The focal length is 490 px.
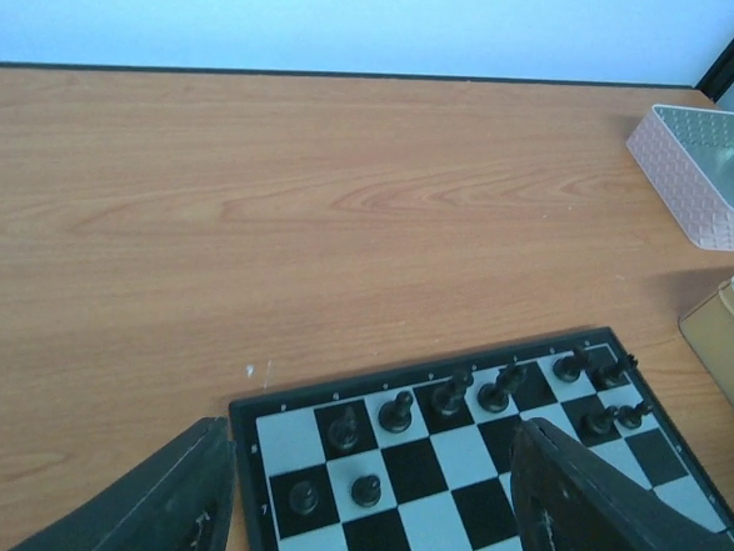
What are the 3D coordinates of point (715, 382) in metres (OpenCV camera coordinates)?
(0.271, 0.084, 0.376)

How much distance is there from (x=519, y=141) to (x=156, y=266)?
392 millimetres

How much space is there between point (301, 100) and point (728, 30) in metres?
0.638

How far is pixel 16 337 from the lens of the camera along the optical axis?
0.294 meters

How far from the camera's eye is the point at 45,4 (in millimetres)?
451

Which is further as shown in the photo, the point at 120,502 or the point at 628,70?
the point at 628,70

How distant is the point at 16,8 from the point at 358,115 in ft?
1.088

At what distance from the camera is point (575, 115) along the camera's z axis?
59.3cm

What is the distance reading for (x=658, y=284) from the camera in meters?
0.433

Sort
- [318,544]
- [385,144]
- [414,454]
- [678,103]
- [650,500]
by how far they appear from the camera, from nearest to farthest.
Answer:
[650,500] < [318,544] < [414,454] < [385,144] < [678,103]

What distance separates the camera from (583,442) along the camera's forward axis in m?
0.305

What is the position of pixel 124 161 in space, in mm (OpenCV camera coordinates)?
(-201, -94, 402)

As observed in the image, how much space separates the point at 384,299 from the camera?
36.5 cm

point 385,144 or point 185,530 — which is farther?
point 385,144

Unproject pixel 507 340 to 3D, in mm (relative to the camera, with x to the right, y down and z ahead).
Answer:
(104, 48, 363)

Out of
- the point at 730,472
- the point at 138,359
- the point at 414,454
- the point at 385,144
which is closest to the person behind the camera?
the point at 414,454

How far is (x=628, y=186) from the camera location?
1.708 feet

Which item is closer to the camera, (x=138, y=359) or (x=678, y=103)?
(x=138, y=359)

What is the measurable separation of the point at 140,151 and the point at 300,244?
0.541 feet

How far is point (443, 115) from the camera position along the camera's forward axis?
21.06 inches

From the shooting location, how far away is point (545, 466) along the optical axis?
0.267ft

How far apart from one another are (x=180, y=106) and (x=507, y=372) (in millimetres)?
377

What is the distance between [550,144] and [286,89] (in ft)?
0.967
